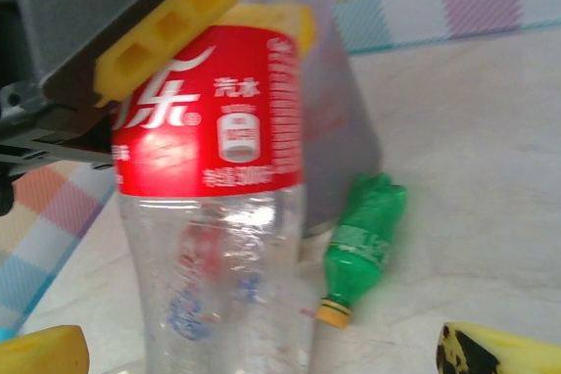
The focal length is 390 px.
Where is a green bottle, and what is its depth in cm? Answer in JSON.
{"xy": [355, 257], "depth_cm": 36.6}
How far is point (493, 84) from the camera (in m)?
0.463
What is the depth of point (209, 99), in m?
0.101
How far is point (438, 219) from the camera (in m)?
0.403
